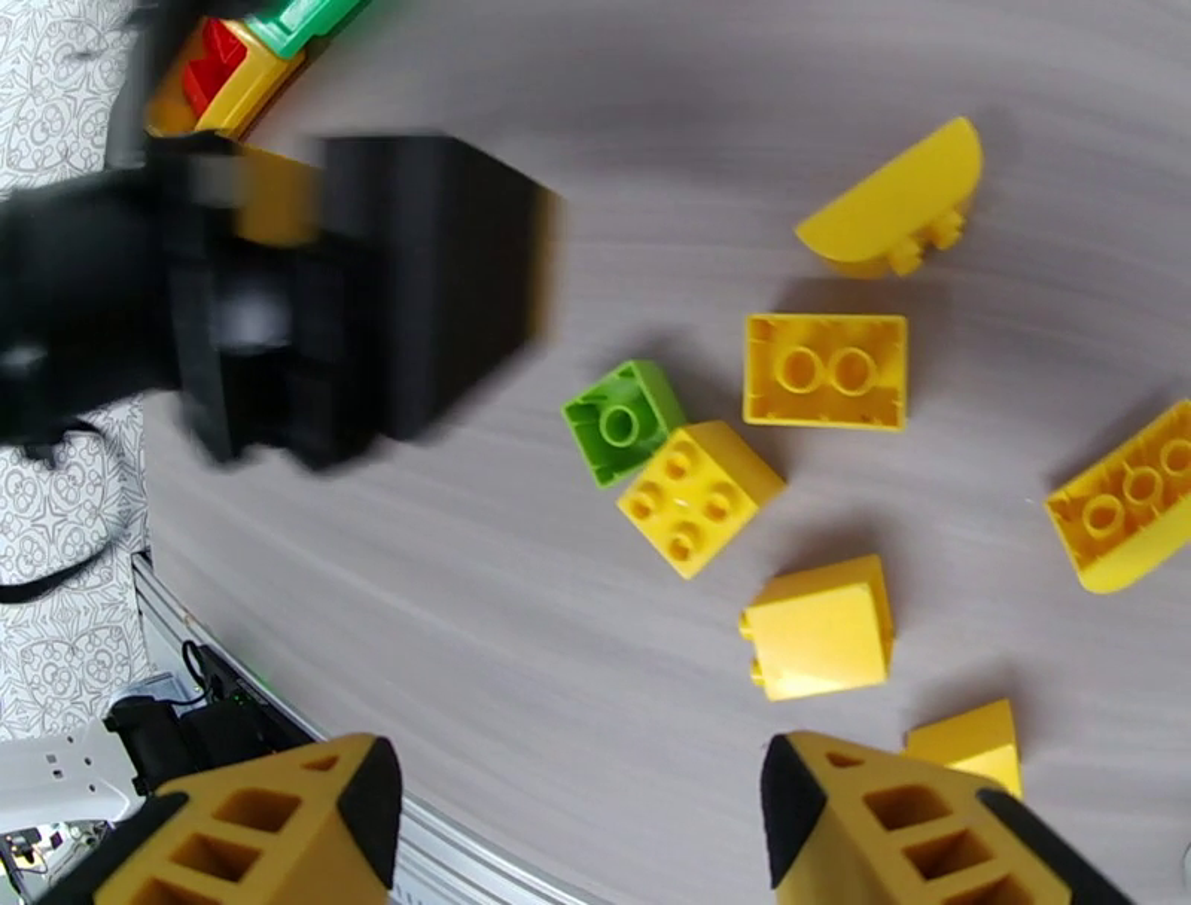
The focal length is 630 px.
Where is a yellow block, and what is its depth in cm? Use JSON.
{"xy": [816, 369], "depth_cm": 17.1}
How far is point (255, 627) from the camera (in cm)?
39.4
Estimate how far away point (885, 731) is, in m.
0.187
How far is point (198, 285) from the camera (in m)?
0.093
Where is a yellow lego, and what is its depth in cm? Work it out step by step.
Pixel: (700, 488)
Endpoints: (657, 453), (736, 532)
Apparent size = √((736 − 657)² + (532 − 453)²) = 112 px
Actual size ≈ 3.1 cm
Distance from the camera = focal length × actual size ÷ apparent size = 630 × 3.1 ÷ 112 = 17.4 cm
